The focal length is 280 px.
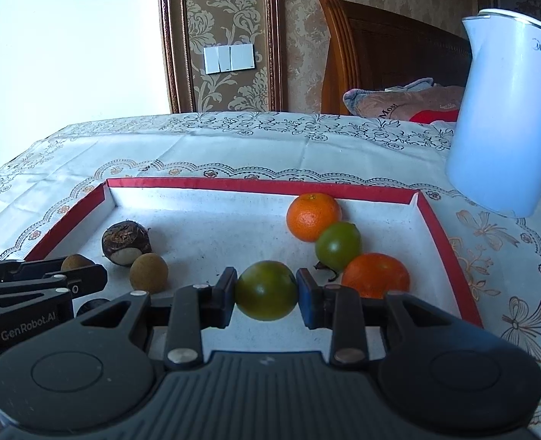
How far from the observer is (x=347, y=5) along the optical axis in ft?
3.002

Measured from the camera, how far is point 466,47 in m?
1.506

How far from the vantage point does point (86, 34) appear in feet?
1.972

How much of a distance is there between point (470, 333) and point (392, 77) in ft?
4.537

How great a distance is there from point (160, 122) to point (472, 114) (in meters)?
0.556

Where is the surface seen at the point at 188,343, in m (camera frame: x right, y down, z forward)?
(-0.020, 0.030, 0.063)

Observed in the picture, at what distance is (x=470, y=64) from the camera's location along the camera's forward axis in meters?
1.571

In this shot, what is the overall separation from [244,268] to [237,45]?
0.857m

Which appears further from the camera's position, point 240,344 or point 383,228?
point 383,228

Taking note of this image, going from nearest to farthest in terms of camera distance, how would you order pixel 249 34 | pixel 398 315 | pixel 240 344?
pixel 398 315 < pixel 240 344 < pixel 249 34

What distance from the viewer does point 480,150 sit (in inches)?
10.08

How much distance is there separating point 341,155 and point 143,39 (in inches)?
28.89

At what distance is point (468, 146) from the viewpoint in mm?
270

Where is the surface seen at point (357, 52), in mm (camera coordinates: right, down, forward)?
(360, -678, 979)

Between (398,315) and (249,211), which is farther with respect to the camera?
(249,211)

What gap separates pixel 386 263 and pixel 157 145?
398mm

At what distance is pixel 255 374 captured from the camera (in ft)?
0.172

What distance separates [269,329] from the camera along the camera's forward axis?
16.9 centimetres

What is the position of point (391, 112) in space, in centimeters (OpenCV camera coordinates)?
(41.6, -36.2, 86.6)

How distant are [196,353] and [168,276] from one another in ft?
0.485

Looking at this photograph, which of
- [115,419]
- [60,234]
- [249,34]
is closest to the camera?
[115,419]

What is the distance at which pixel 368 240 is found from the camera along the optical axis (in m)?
0.228

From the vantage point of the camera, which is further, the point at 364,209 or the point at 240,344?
the point at 364,209
